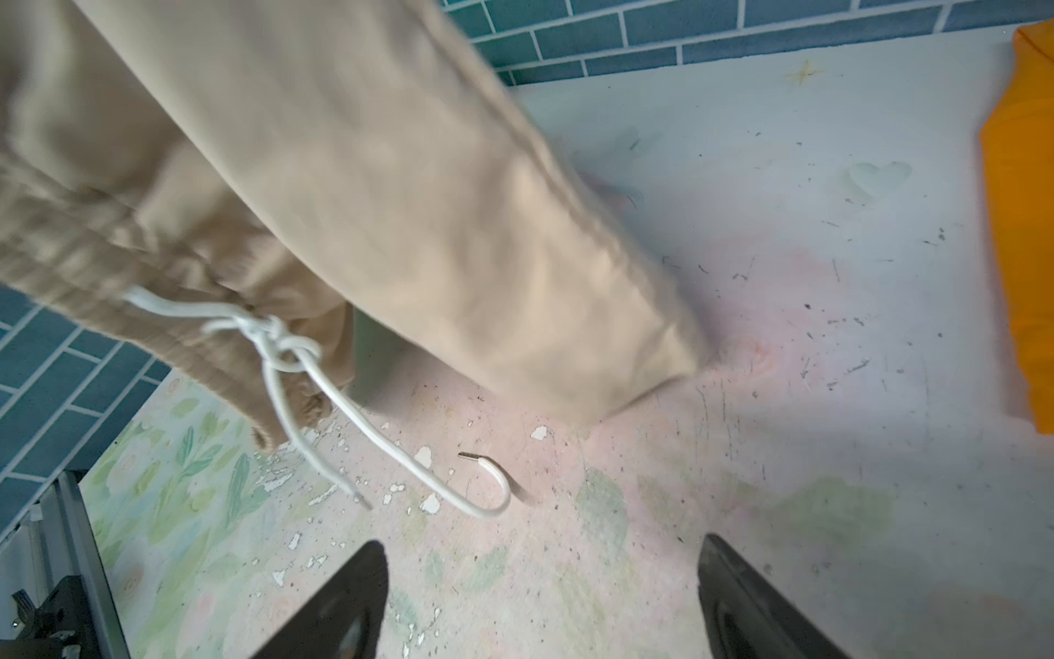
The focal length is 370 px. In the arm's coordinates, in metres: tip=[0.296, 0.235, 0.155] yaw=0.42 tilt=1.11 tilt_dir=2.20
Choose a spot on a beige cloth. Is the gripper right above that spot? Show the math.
Beige cloth: at (342, 106)
Going straight down, the gripper lands at: (629, 584)
Gap right in the image ≈ -0.030 m
Gap up in the image ≈ 0.103 m
Image right, in the arm's axes = (cos(yaw), sin(yaw)) = (cos(0.42), sin(0.42)) = (0.913, 0.408)
Image up, in the arm's axes = (-sin(yaw), cos(yaw)) = (-0.408, 0.913)
Move = gap right × image right + gap up × image up = -0.030 × (0.913, 0.408) + 0.103 × (-0.408, 0.913) = (-0.069, 0.082) m
Target = tip + move = (0.296, 0.235) + (-0.069, 0.082) = (0.227, 0.317) m
Distance to move = √((-0.069)² + 0.082²) = 0.107 m
Lined up (within 0.02 m)? 0.107 ≥ 0.02, so no
